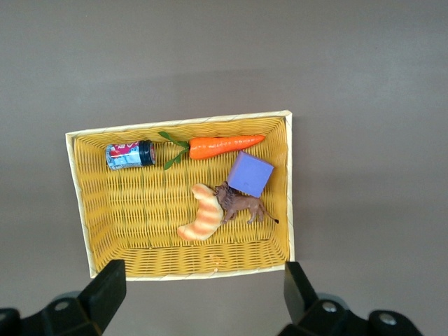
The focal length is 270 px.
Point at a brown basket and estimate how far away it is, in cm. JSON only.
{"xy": [134, 208], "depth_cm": 54.6}
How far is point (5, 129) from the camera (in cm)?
52.7
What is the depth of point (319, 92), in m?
0.51
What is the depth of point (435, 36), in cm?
49.5
